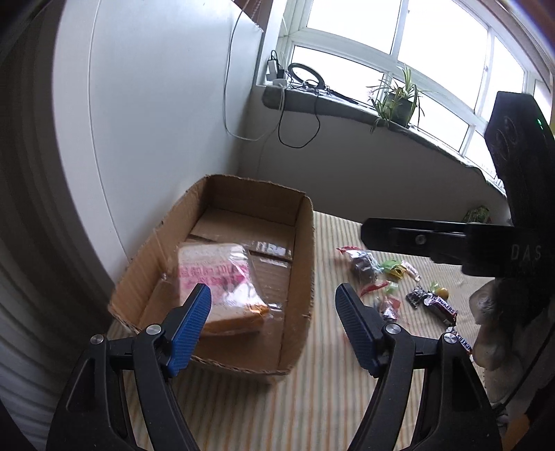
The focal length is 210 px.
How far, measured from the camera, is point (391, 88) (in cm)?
57.8

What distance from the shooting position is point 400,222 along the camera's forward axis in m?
0.100

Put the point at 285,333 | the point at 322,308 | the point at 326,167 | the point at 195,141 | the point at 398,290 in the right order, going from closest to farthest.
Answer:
the point at 285,333, the point at 322,308, the point at 398,290, the point at 195,141, the point at 326,167

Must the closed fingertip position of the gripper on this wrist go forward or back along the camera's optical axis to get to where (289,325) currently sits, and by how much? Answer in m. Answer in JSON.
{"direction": "forward", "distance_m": 0.071}

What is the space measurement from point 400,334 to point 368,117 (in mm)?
725

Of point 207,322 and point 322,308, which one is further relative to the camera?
point 322,308

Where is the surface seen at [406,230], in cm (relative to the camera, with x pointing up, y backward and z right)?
(0.0, -9.5, 6.8)

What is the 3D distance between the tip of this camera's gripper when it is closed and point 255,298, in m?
0.075

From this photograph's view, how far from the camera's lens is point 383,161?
677 millimetres

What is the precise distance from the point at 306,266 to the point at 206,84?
33.2cm

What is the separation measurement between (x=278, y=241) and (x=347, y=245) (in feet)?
0.398

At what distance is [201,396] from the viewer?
5.68 inches

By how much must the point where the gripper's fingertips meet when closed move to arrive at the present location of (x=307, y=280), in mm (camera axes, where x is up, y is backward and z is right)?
(-16, -78, 35)

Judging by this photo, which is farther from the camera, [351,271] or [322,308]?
[351,271]

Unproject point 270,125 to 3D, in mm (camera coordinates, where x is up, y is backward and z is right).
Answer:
(354, -656, -10)

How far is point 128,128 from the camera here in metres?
0.158

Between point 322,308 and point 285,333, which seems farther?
point 322,308

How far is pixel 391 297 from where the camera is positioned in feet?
0.896

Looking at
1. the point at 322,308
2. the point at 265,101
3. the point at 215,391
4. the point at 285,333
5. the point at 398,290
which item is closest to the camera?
the point at 215,391

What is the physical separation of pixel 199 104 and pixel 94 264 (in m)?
0.287

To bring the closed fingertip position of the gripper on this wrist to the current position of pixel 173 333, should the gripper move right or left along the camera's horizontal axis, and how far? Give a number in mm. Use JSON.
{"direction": "left", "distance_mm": 38}

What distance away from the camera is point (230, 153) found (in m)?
0.582

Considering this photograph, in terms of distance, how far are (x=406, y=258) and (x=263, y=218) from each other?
28.0cm

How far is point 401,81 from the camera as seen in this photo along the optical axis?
0.992m

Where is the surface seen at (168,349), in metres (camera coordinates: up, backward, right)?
(-0.044, -0.063, -0.039)

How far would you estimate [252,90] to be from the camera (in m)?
0.589

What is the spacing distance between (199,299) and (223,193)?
0.855 ft
